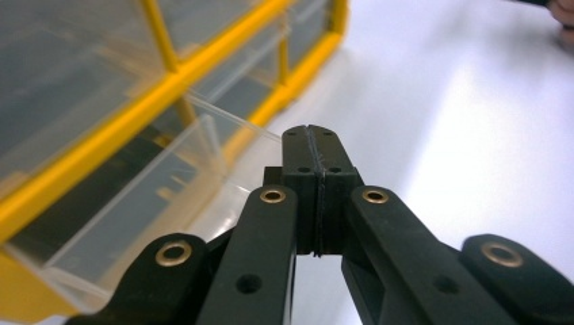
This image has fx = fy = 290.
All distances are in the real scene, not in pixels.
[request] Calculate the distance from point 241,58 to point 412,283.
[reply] 202 millimetres
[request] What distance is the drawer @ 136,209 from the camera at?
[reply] 179 millimetres
